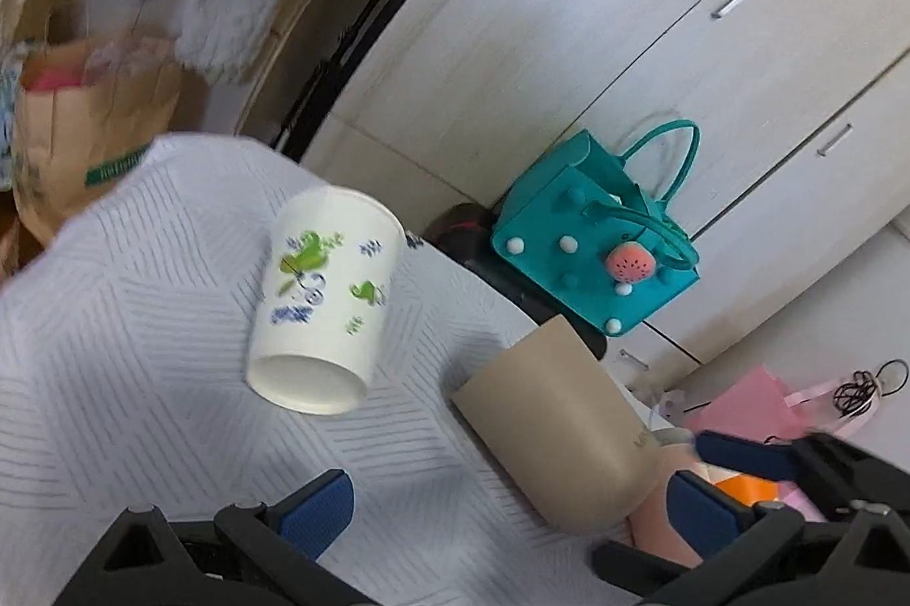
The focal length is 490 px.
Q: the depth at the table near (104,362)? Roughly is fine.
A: Approx. 15 cm
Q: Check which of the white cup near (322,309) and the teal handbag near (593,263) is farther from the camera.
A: The teal handbag
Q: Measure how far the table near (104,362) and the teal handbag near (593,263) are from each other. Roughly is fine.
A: Approx. 67 cm
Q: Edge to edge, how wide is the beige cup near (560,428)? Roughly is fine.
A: Approx. 7 cm
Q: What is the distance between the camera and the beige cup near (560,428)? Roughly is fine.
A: Approx. 24 cm
